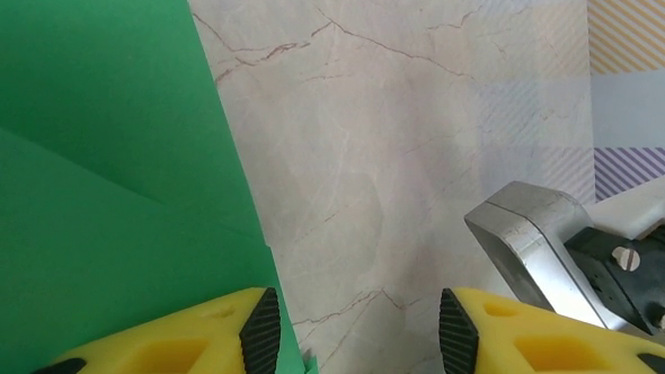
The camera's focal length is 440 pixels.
camera to the green paper sheet @ 124,187 distance pls
Use a full sentence.
The green paper sheet @ 124,187 is at a depth of 76 mm.
From the wrist camera, does the green paper sheet @ 124,187 show up left or right of the gripper? Use a full sentence.
In this image, the green paper sheet @ 124,187 sits on the gripper's left.
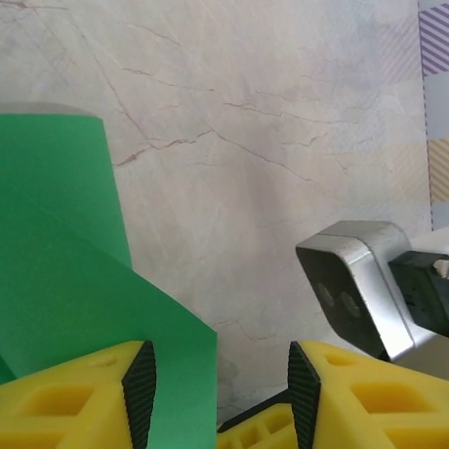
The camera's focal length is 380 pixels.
camera to the green paper sheet @ 49,290 distance pls
Use a full sentence.
The green paper sheet @ 49,290 is at a depth of 89 mm.
From the wrist camera, does the green paper sheet @ 49,290 show up left or right of the gripper? Use a full sentence.
In this image, the green paper sheet @ 49,290 sits on the gripper's left.
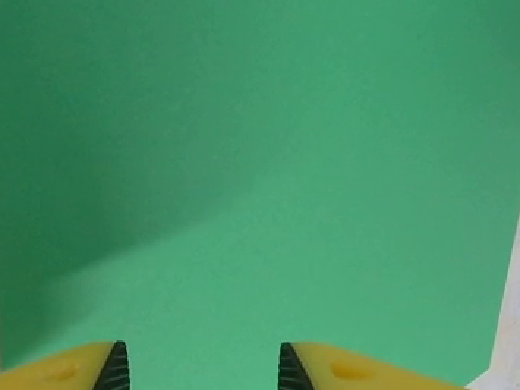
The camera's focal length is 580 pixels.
camera to the green sheet @ 262,15 distance pls
Use a full sentence.
The green sheet @ 262,15 is at a depth of 113 mm.
From the wrist camera, does the green sheet @ 262,15 show up left or right of the gripper? Use a full sentence.
In this image, the green sheet @ 262,15 sits on the gripper's right.
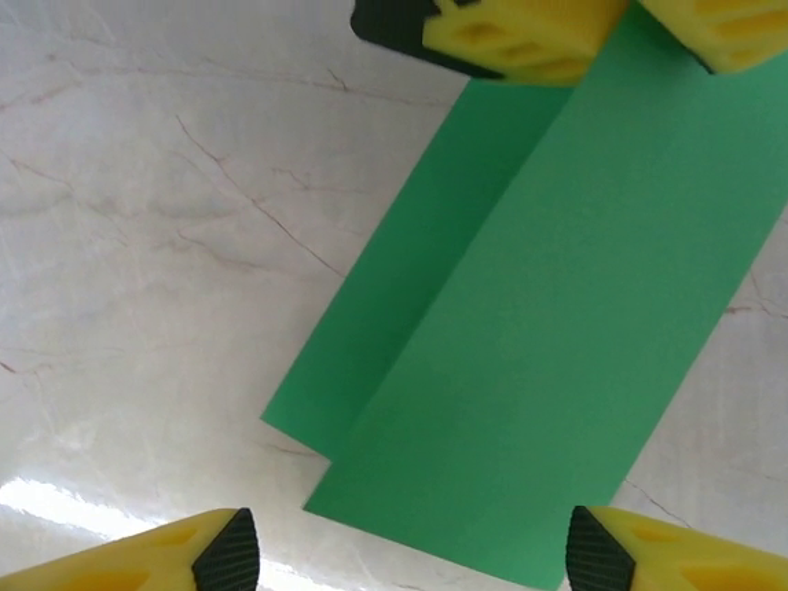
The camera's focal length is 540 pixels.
camera to the green paper @ 497,123 distance pls
Use a full sentence.
The green paper @ 497,123 is at a depth of 150 mm.
From the wrist camera, does the green paper @ 497,123 show up left or right of the gripper? Use a full sentence.
In this image, the green paper @ 497,123 sits on the gripper's right.
